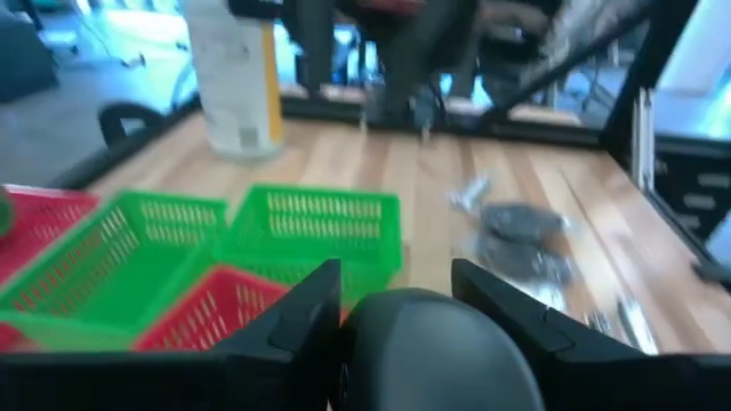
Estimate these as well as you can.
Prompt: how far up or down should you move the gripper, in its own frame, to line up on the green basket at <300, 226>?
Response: It's 9.9 centimeters down in the gripper's frame.

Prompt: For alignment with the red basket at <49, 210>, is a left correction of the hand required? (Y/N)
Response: Y

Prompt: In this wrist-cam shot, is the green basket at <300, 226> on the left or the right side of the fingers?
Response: Hmm, left.

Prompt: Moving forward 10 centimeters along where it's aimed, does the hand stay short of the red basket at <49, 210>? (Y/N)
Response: Y

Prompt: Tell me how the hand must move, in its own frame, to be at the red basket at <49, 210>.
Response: Shift 32.1 centimeters left, 6.8 centimeters down and 23.6 centimeters forward.

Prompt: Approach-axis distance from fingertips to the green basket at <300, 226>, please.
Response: Around 27.3 centimeters forward.

